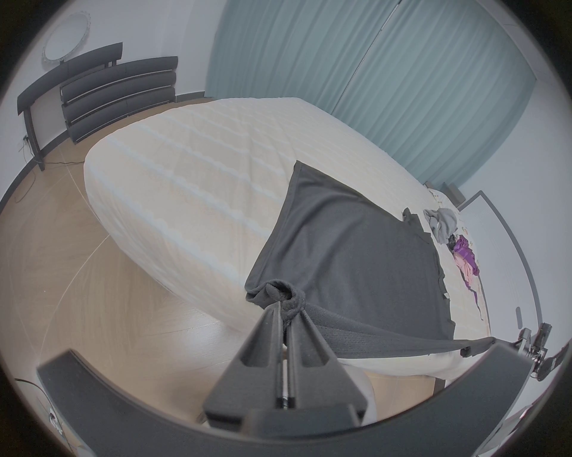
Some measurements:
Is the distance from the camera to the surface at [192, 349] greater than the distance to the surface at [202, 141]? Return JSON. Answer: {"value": true}
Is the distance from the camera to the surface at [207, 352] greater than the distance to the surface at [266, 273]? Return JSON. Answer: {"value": true}
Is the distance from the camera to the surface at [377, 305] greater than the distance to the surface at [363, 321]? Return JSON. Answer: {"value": true}
